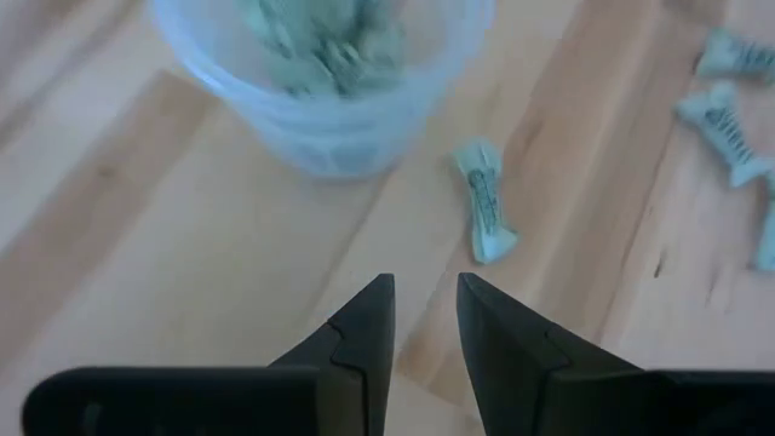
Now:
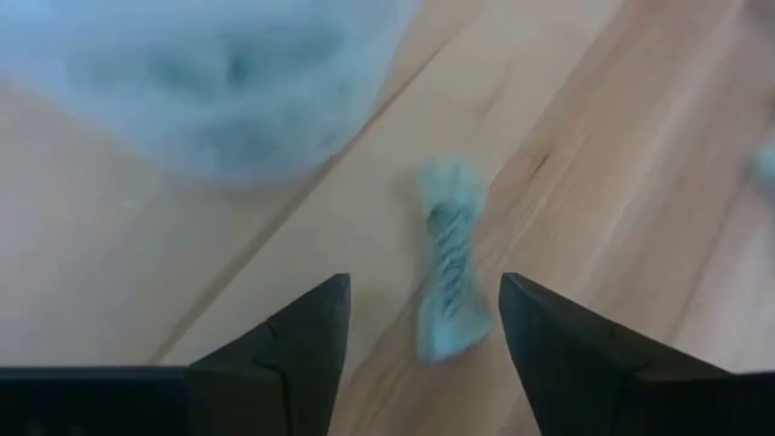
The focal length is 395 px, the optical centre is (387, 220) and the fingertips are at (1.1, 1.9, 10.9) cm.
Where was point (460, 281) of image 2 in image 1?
[494, 213]
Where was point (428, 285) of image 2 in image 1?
[474, 220]
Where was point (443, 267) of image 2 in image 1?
[482, 206]
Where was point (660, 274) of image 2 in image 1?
[623, 192]
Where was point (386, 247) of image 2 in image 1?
[441, 207]
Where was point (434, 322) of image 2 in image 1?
[482, 239]
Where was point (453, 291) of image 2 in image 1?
[491, 219]
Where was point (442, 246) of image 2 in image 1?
[479, 194]
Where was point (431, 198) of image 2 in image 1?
[466, 167]
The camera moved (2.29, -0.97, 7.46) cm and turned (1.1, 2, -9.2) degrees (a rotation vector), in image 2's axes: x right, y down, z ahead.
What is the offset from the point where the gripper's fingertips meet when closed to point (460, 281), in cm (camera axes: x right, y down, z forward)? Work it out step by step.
Same point in image 1: (494, 213)
Lens distortion: small
Without the rotation = (494, 213) rotated by (-1.1, -2, 9.2) degrees = (479, 237)
Shift in y = 237 - 281 = -44 px
Pixels from centre = 237 - 220 = 17 px
Depth = (focal length * move down - pixels from centre * move ahead) / shift = (395 * (-0.97) - 17 * 7.46) / (-44) = (-383.15 - 126.82) / (-44) = -509.97 / (-44) = 11.6 cm
Right of the camera = (x - centre x) * depth / focal length = (460 - 387) * 11.6 / 395 = 2.1 cm
Down from the camera = (y - centre y) * depth / focal length = (281 - 220) * 11.6 / 395 = 1.8 cm
From the fingertips = (right, down, depth) - fingertips = (2.1, 1.8, 11.6) - (1.1, 1.9, 10.9) = (1.0, -0.1, 0.7) cm
Would the fingertips close on that exact spot? maybe
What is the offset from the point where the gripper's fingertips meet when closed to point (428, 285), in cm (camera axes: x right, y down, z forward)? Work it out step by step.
Same point in image 1: (474, 220)
Lens distortion: small
Without the rotation = (474, 220) rotated by (-1.1, -2, 9.2) degrees = (458, 240)
Shift in y = 240 - 285 = -45 px
Pixels from centre = 240 - 220 = 20 px
Depth = (focal length * move down - pixels from centre * move ahead) / shift = (395 * (-0.97) - 20 * 7.46) / (-45) = (-383.15 - 149.2) / (-45) = -532.35 / (-45) = 11.8 cm
Right of the camera = (x - centre x) * depth / focal length = (428 - 387) * 11.8 / 395 = 1.2 cm
Down from the camera = (y - centre y) * depth / focal length = (285 - 220) * 11.8 / 395 = 1.9 cm
From the fingertips = (right, down, depth) - fingertips = (1.2, 1.9, 11.8) - (1.1, 1.9, 10.9) = (0.1, 0.0, 0.9) cm
Would the fingertips close on that exact spot? maybe
